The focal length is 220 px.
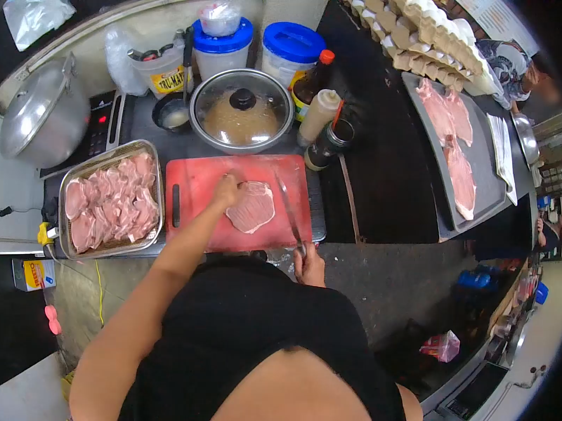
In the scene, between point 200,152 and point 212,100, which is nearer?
point 212,100

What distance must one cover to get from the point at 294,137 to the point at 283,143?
40mm

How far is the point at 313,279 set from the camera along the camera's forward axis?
446mm

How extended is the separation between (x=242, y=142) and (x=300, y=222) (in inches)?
10.04

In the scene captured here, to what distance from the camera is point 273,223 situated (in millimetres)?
573

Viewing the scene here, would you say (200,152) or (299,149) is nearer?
(200,152)

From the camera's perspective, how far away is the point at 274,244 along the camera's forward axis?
1.885ft

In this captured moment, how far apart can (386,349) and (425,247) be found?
1.027 metres

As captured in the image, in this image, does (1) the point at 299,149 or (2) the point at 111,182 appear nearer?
(2) the point at 111,182

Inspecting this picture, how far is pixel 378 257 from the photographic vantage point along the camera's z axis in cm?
142.2

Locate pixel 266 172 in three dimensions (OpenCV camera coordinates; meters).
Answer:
(-0.039, -0.107, 0.595)

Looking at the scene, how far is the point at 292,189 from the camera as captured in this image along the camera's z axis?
0.594m

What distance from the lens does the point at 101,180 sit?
433mm

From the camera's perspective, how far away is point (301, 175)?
1.975 feet

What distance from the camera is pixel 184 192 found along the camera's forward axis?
53.2 centimetres

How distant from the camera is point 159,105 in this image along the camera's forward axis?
1.680ft

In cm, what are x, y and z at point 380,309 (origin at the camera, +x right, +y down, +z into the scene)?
(81.0, 76.1, 144.4)

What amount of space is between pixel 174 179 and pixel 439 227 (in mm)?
614

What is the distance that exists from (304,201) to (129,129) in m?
0.591

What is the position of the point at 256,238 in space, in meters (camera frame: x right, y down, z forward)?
(-0.064, 0.074, 0.558)

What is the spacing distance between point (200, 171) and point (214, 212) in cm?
18.5
